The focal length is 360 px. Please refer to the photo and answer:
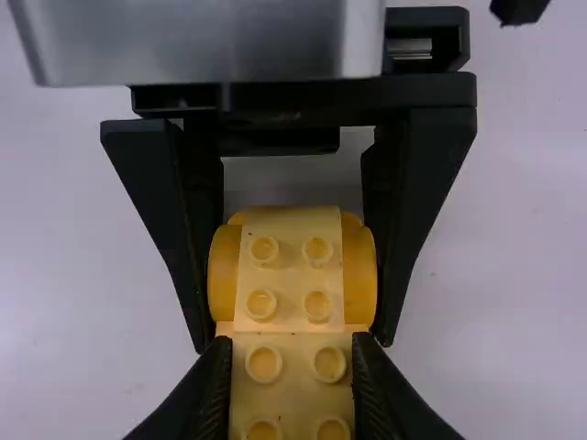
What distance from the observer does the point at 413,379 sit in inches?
5.12

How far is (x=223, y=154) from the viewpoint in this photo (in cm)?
14.3

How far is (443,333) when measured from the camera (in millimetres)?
136

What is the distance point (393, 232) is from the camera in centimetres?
10.6

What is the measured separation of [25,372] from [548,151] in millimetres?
243

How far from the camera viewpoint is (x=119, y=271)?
0.151 metres

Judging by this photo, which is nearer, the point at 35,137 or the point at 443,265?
the point at 443,265

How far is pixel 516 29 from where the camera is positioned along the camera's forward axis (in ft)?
0.667

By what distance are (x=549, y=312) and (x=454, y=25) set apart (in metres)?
0.112

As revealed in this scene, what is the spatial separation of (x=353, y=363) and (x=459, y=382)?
0.064 meters

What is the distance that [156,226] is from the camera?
0.103 metres

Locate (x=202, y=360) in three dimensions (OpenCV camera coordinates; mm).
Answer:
(-20, 29, 77)

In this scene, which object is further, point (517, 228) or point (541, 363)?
point (517, 228)

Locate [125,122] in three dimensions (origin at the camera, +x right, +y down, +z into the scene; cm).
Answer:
(-4.4, -2.6, 9.2)

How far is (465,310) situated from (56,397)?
158mm

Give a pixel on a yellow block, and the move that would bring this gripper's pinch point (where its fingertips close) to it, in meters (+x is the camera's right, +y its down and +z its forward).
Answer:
(297,392), offset (0.000, 0.008, -0.005)

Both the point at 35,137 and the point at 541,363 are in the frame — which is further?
the point at 35,137

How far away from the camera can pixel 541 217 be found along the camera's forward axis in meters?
0.155
